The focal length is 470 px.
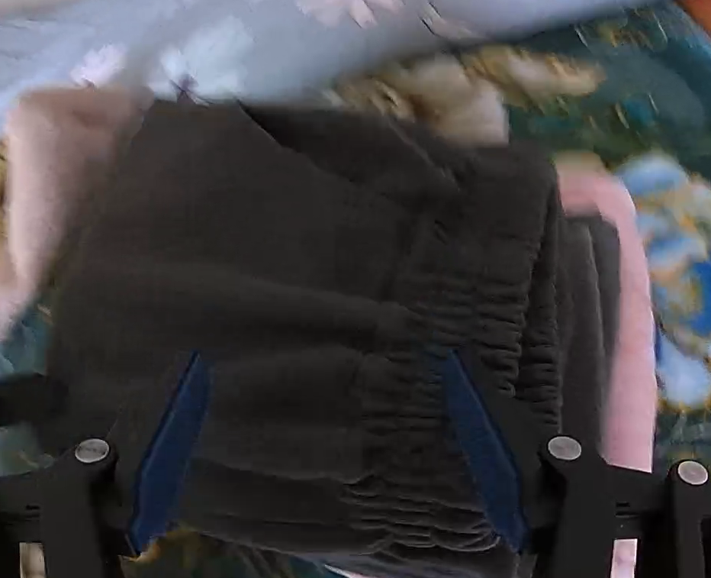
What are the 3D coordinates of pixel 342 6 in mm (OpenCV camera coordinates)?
(-10, -283, 410)

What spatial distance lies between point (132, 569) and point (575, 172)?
1.389 ft

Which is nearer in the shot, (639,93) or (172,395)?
(172,395)

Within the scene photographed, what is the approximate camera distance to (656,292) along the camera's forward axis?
0.819ft

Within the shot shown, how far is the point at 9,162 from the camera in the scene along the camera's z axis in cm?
40.1

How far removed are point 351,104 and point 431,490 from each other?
1.217ft

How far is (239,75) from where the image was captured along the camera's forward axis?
431 mm

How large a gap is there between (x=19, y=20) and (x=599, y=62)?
57.94 inches

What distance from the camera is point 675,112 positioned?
0.968ft

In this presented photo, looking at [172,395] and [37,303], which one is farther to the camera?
[37,303]

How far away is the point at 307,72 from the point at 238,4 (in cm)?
19.9

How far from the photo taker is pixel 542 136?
0.33m

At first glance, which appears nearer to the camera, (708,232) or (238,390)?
(238,390)

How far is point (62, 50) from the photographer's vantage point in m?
0.78

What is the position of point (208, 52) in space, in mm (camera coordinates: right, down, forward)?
(-164, -264, 459)

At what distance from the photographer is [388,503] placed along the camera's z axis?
0.13 m

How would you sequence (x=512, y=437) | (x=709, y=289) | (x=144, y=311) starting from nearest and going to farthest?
1. (x=512, y=437)
2. (x=144, y=311)
3. (x=709, y=289)

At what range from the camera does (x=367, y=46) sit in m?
0.40

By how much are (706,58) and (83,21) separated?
1210mm

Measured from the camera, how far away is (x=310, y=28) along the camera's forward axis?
41.4 centimetres

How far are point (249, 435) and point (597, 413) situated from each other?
0.14 meters

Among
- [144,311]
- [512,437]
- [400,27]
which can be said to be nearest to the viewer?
[512,437]

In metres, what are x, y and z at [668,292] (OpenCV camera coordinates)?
(0.197, 0.008, 0.246)
